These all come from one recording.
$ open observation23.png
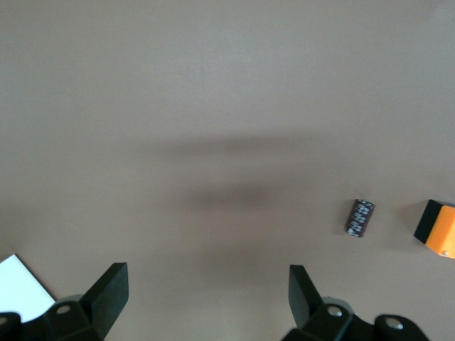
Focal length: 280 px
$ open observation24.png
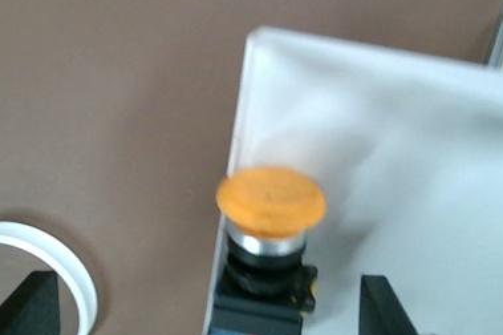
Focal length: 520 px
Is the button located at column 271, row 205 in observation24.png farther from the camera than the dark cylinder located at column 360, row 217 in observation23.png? no
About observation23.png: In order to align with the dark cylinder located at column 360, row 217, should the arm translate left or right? right
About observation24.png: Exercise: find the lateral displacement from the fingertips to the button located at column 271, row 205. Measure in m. right by 0.019
